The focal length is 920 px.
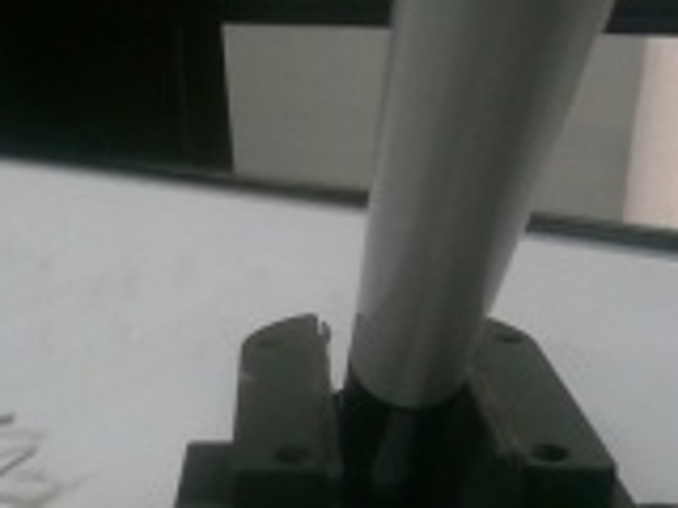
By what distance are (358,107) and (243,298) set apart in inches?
58.19

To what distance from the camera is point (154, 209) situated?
0.156 metres

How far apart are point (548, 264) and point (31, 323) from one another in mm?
84

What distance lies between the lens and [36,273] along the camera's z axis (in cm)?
15.8

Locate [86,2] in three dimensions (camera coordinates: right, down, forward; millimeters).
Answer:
(-329, -326, 1218)

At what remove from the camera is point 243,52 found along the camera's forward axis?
162.8 cm

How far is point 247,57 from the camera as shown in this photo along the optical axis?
1.626m

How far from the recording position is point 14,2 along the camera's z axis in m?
1.178

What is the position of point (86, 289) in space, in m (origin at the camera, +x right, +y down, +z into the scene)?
(-0.042, 0.006, 0.152)

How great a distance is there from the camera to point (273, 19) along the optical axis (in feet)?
3.496

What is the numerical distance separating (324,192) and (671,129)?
177.6cm

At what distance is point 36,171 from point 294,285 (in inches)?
2.51

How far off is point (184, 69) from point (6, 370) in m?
1.327

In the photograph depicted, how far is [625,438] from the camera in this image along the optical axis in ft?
0.365

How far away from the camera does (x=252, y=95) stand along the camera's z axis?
1.653 meters

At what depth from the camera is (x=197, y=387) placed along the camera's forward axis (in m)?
0.134

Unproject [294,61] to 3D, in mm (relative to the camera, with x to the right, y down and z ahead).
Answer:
(-78, -324, 1601)
